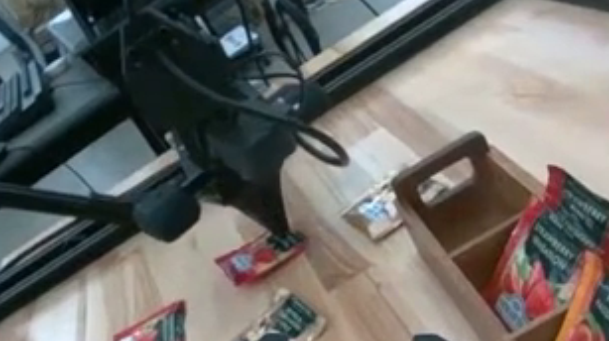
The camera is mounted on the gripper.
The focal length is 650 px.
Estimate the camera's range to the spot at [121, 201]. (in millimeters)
729 millimeters
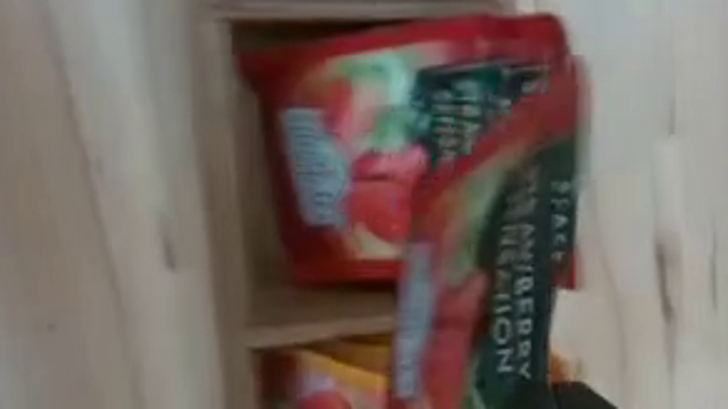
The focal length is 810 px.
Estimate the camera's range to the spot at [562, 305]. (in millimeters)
270 millimeters
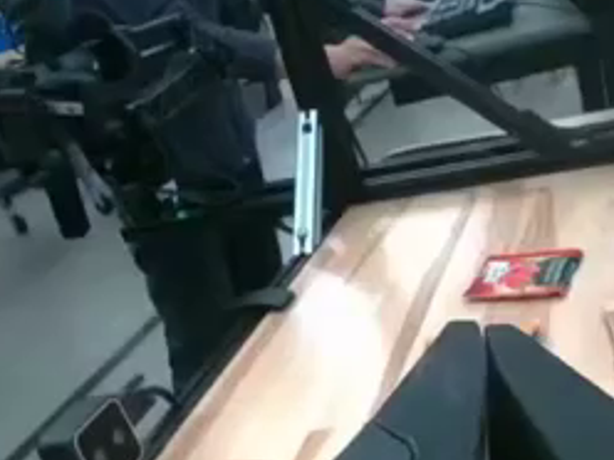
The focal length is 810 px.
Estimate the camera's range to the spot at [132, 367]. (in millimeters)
2729 millimeters
